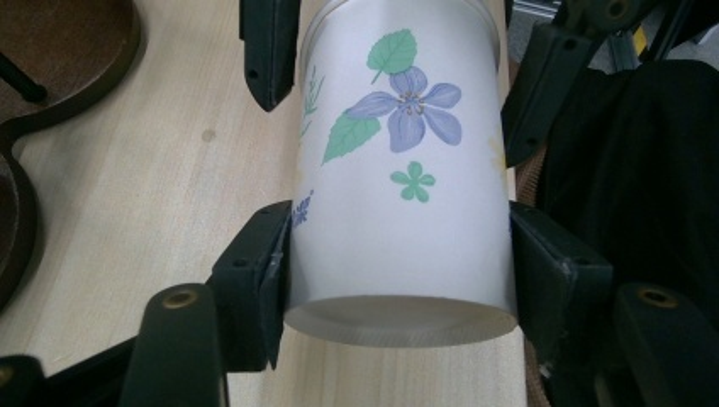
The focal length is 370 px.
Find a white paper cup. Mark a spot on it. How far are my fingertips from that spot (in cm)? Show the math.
Where the fingertips would meet: pixel (391, 228), depth: about 11.4 cm
White paper cup: pixel (402, 277), depth: about 6.1 cm
Forward = object depth - fingertip depth = 6.1 - 11.4 = -5.3 cm
Right of the fingertips: about -0.2 cm
Down from the fingertips: about 0.5 cm
Straight-line distance = sqrt(forward^2 + right^2 + down^2) = sqrt((-5.3)^2 + (-0.2)^2 + 0.5^2) = 5.3 cm
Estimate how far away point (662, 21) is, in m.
1.18
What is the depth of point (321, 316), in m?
0.08
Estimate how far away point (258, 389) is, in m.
0.14
